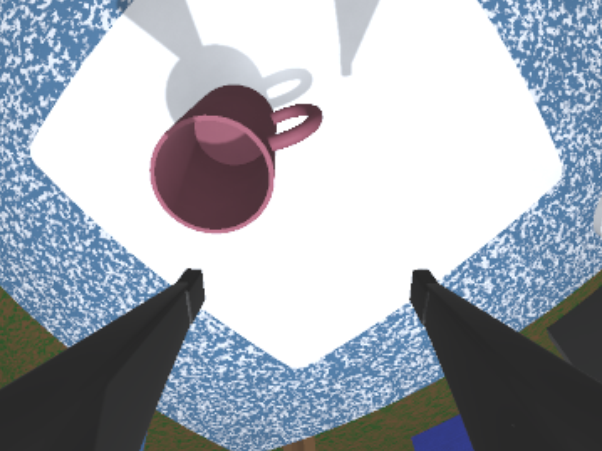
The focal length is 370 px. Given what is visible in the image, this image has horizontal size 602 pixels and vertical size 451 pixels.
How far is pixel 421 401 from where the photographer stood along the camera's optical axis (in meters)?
2.14

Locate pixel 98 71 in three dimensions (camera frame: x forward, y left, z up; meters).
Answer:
(0.267, 0.180, 0.131)

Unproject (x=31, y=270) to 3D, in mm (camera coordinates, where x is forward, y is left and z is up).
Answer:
(373, 339, -65)

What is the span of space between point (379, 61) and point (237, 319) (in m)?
0.31

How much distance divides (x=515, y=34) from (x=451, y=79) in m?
0.08

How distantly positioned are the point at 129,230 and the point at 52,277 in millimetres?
147

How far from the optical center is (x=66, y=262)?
0.37 m

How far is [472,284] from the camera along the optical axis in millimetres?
413

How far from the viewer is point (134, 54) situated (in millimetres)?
264

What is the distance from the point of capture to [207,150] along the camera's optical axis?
0.31 meters

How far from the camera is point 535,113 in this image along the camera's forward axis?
0.31 metres

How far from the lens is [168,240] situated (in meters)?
0.36

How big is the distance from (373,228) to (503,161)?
0.506ft

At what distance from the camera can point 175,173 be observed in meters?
0.24

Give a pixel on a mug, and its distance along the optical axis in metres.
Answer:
[225,158], 0.312 metres
